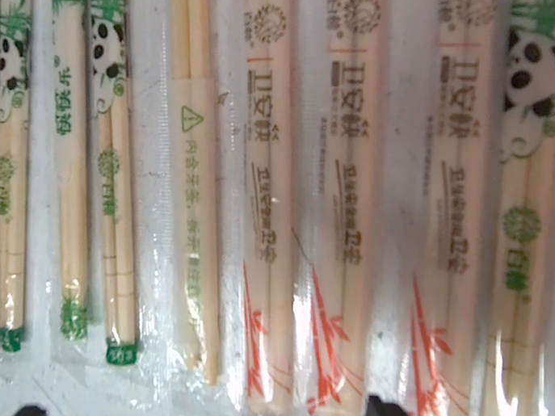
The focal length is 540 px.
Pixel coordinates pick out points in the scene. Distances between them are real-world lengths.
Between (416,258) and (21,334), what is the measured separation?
12.9 cm

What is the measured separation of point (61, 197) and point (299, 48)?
86mm

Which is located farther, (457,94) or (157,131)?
(157,131)

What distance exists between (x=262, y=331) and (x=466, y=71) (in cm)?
8.2

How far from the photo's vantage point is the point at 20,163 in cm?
16.8

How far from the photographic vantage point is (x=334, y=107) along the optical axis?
14.0 centimetres

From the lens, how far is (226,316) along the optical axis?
160mm

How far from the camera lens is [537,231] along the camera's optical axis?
13.2 centimetres

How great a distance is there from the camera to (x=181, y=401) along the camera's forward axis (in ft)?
0.56

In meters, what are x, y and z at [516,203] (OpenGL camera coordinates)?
(0.054, 0.002, -0.132)

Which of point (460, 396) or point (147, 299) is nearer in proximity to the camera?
point (460, 396)

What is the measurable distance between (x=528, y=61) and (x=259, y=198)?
2.79 inches

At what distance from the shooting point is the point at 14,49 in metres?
0.16

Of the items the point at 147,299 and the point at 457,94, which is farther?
the point at 147,299

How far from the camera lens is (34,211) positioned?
0.570 ft

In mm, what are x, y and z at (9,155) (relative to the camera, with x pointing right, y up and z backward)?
(-88, 16, -169)

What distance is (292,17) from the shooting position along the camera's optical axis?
0.14m

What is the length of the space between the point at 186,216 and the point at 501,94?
3.41 inches

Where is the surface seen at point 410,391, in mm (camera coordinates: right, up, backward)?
(32, -41, -148)

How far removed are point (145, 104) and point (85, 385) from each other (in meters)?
0.09

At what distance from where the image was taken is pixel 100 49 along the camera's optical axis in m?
0.15
